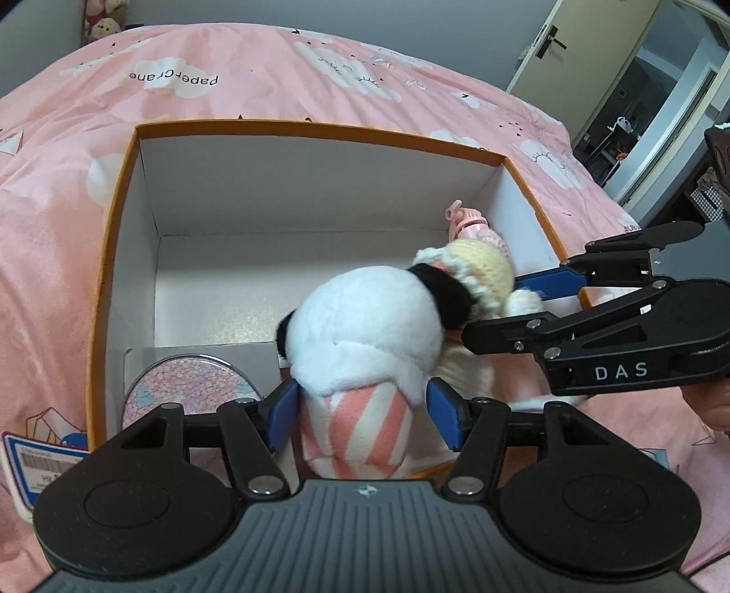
[INFO] the white plush at column 368, row 326 physical width: 7.5 cm
[INFO] the white plush at column 368, row 326 range from camera: 14.7 cm
